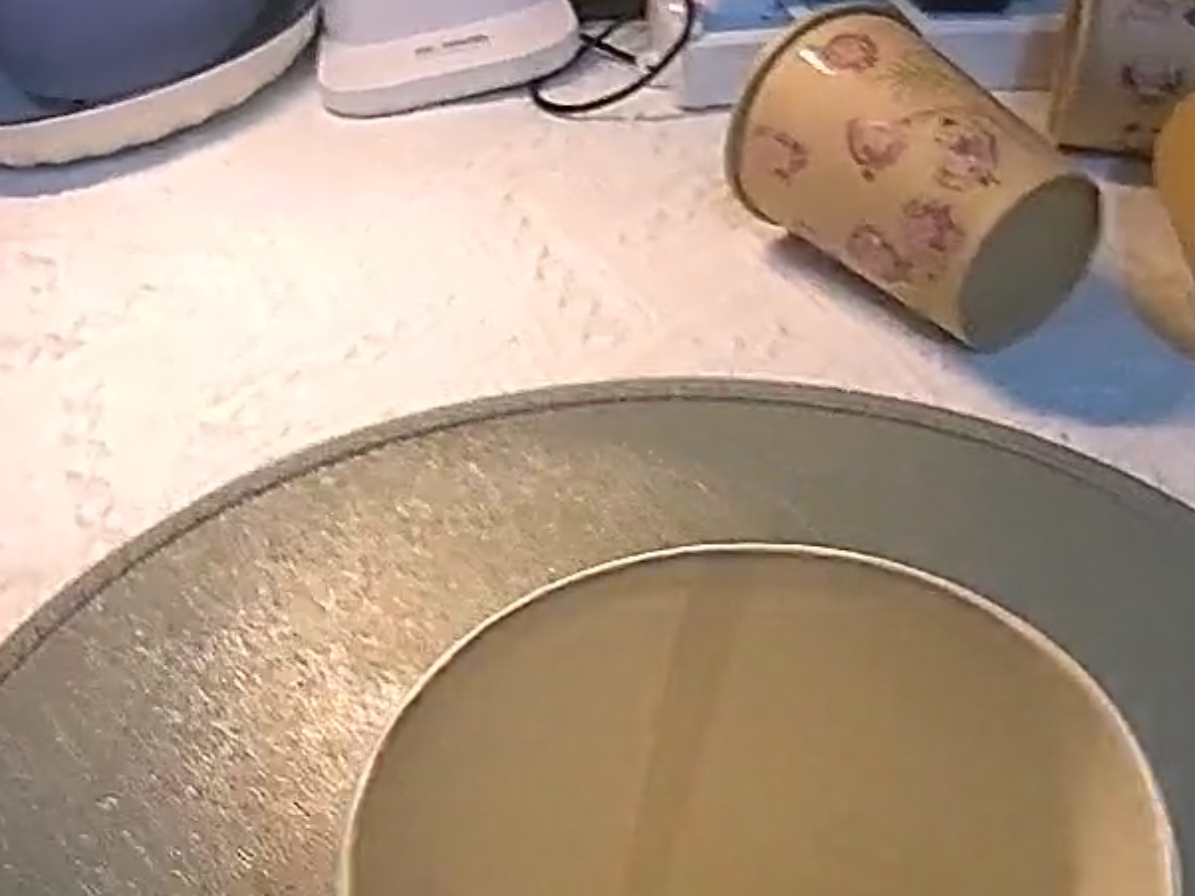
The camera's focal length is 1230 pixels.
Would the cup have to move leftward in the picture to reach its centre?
Yes

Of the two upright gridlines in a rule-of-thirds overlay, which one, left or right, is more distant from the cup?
Left

